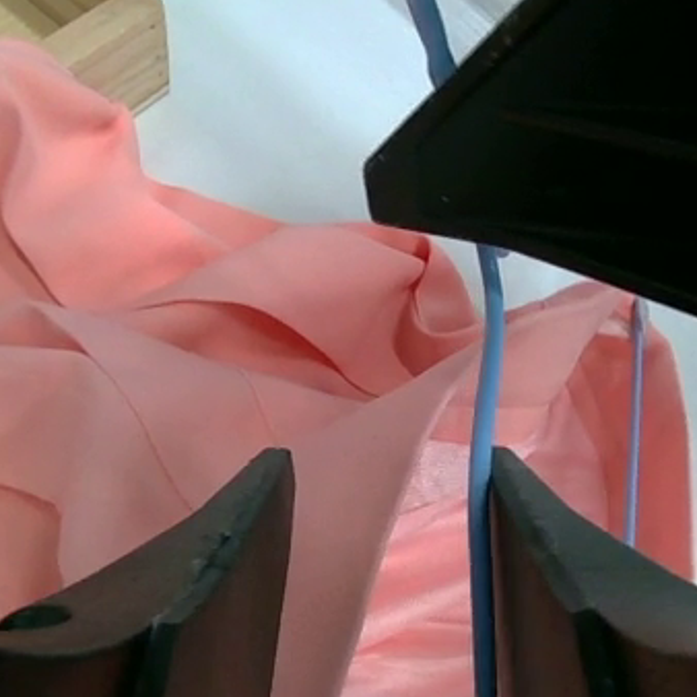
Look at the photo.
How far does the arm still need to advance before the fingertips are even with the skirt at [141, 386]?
3.1 inches

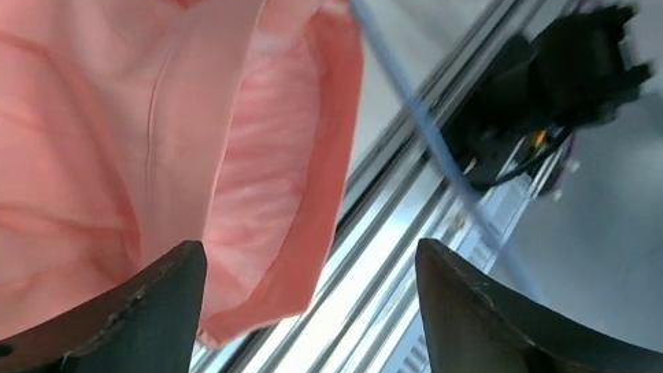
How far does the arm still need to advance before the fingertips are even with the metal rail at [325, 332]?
3.5 inches

